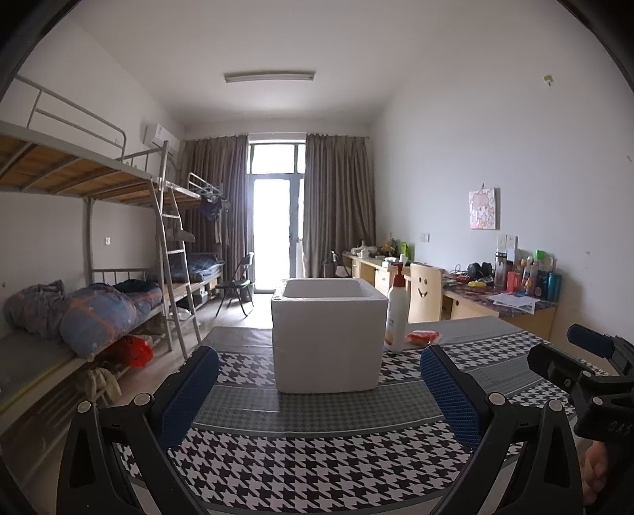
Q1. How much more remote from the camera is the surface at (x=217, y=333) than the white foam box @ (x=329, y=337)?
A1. 0.24 meters.

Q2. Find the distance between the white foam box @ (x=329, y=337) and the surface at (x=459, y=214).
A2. 1.90 meters.

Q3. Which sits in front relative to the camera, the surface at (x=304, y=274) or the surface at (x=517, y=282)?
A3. The surface at (x=517, y=282).

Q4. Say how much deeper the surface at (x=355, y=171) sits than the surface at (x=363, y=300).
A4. 3.44 meters.

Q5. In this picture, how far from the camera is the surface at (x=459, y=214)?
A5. 1.74 meters.

